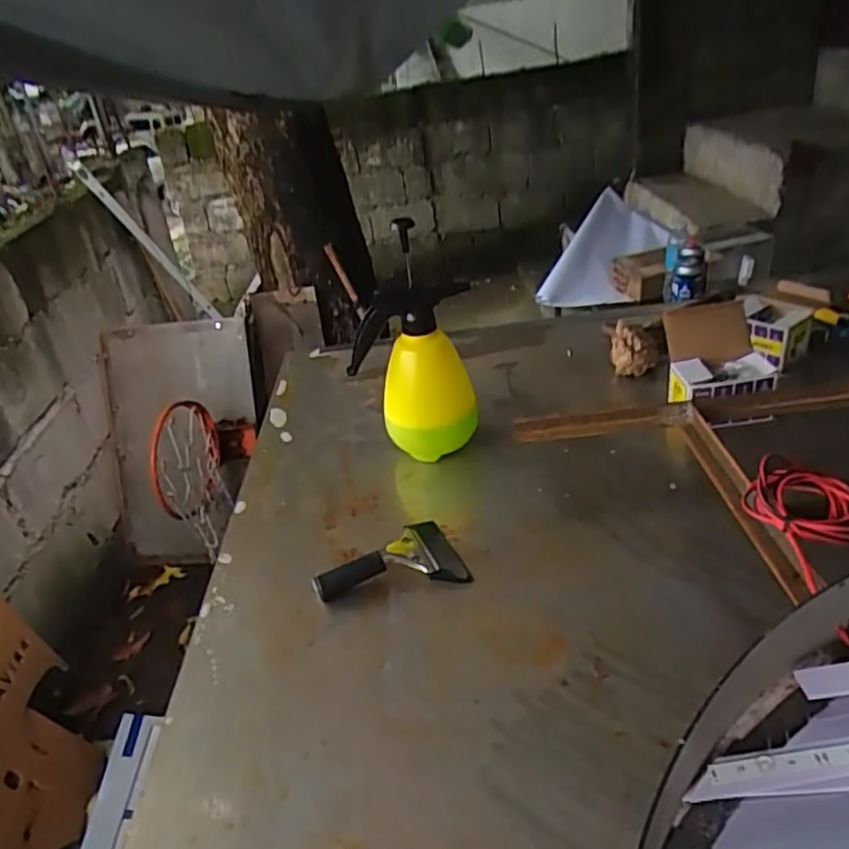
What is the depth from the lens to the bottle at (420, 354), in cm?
98.7
